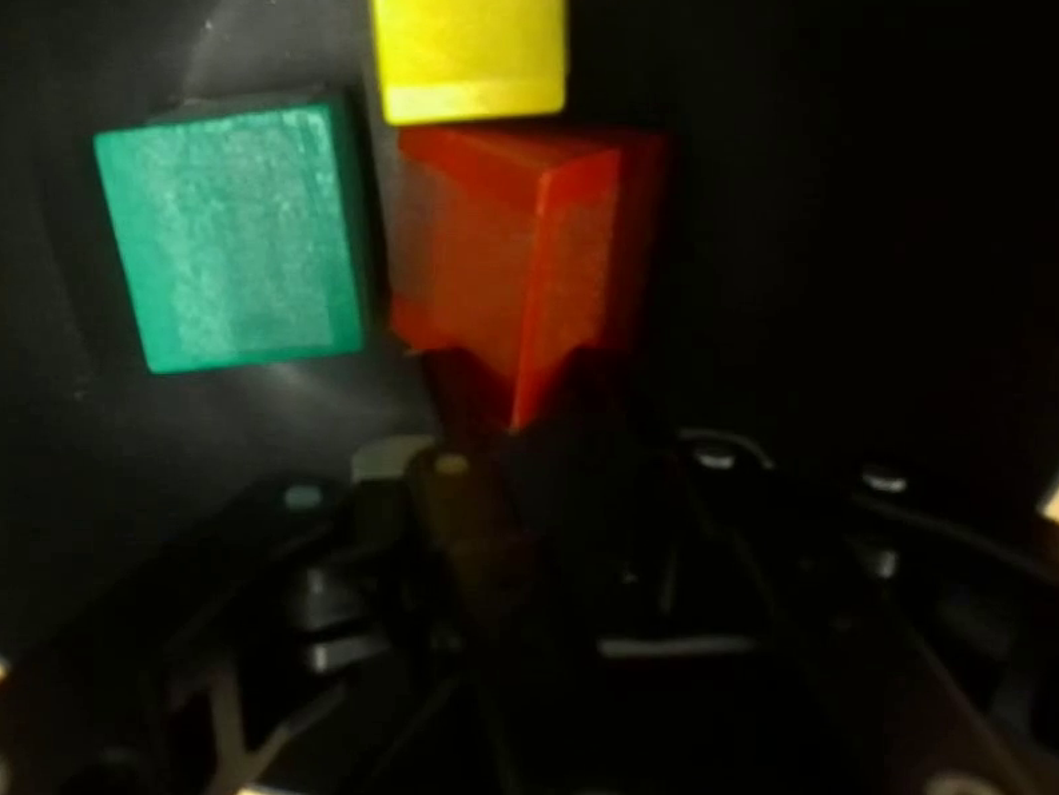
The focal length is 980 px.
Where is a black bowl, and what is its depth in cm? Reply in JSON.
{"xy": [906, 79], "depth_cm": 14.8}
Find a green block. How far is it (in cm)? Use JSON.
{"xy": [235, 193], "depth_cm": 16.2}
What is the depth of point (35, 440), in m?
0.175
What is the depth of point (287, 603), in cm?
11.0
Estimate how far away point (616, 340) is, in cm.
17.0
